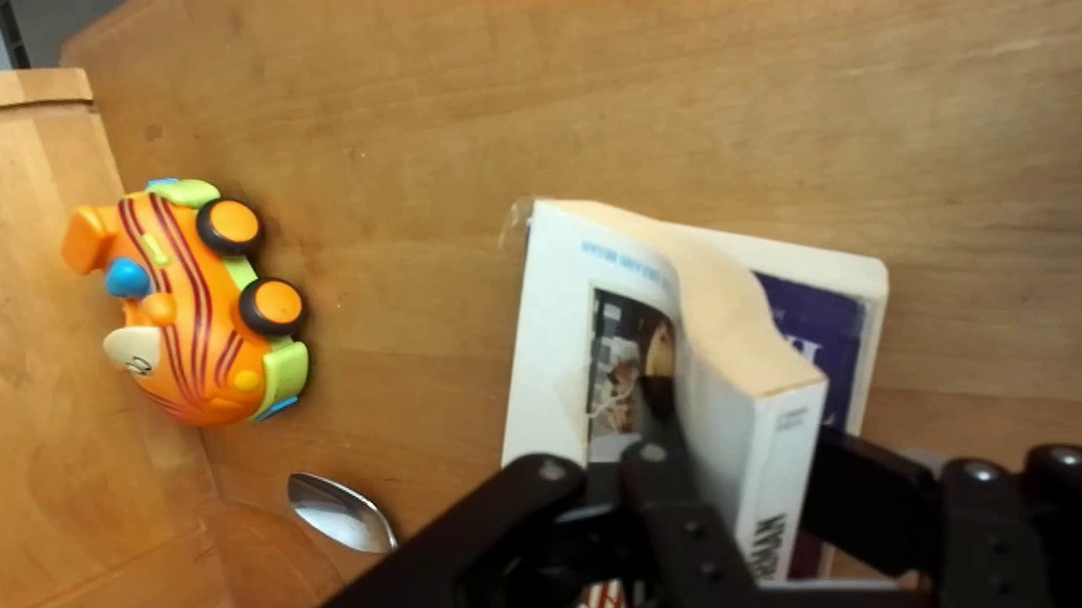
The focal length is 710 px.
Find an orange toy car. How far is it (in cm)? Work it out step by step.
Position in the image: (195, 308)
Edge pixels: (144, 190), (247, 419)
Size in pixels = sqrt((247 - 144)**2 + (419 - 190)**2) = 251 px
Physical size ~ 11.6 cm
Distance = focal length * physical size / size in pixels = 710 * 11.6 / 251 = 32.8 cm
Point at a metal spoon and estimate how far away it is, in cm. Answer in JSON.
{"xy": [340, 513], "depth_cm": 35.6}
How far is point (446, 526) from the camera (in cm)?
10.6
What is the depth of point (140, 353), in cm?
31.9
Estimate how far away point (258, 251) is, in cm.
35.4
